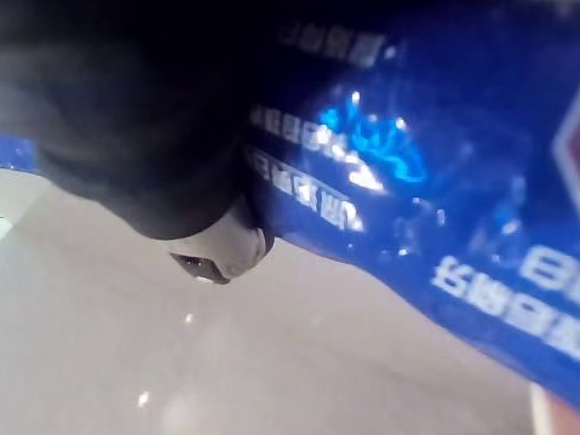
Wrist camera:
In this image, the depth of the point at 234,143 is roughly 7.1 cm.
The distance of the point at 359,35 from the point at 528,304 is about 5.1 cm.
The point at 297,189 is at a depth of 7.6 cm.
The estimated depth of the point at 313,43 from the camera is 6.7 cm.
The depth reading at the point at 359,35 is 6.5 cm.
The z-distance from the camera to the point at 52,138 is 6.0 cm.
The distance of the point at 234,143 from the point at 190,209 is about 1.7 cm.
